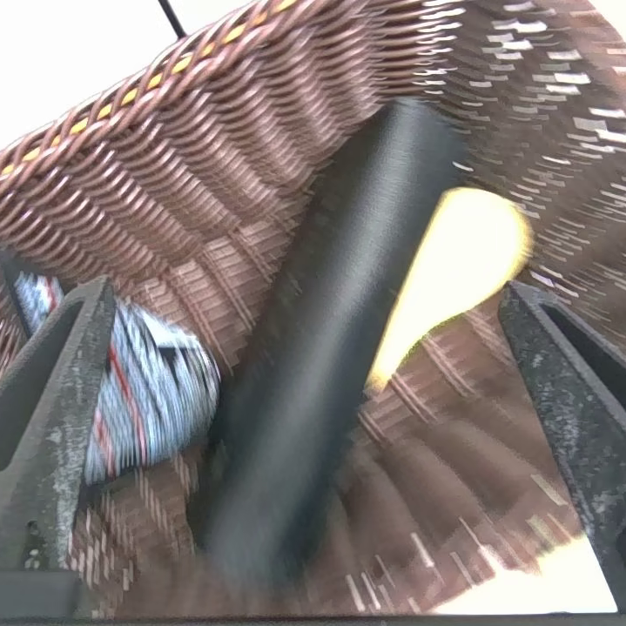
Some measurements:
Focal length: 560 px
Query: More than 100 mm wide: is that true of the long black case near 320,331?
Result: No
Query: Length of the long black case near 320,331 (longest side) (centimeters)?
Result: That's around 18.3 cm.
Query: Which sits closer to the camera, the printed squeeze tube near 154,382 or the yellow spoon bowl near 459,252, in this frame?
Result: The nearer one is the printed squeeze tube.
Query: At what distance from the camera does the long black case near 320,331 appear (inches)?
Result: Close to 7.9 in.
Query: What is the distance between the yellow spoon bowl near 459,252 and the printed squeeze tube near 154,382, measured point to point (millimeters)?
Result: Around 133 mm, point to point.
